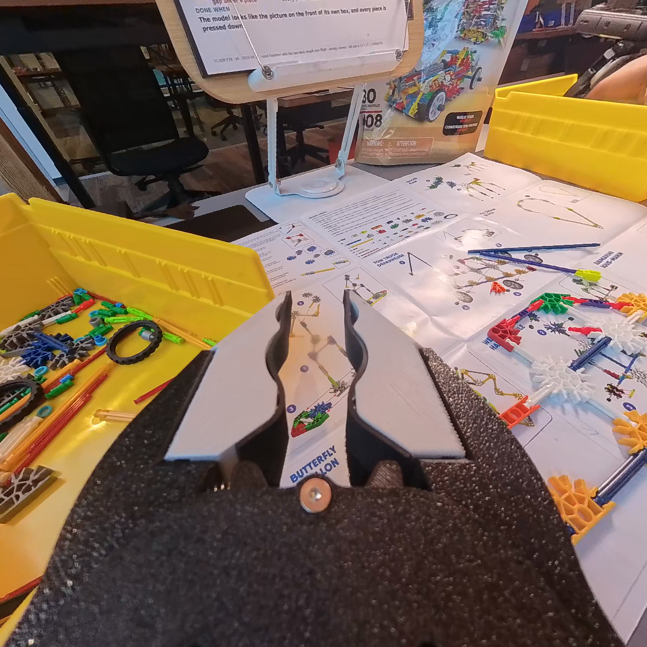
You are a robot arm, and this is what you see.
Prompt: How far into the scene is the spot at pixel (122, 294), counting from the camera, in centimetres?
Response: 27.1

Prompt: Give the depth of the spot at pixel (164, 108) relative to the camera. [centimetres]
Response: 174.9

Prompt: Checking: how far is the spot at pixel (584, 439) from my camera right now, in centimetres?
Response: 17.2

Prompt: Does the gap between the lens and the spot at pixel (46, 337) exceed 15 cm?
Response: Yep

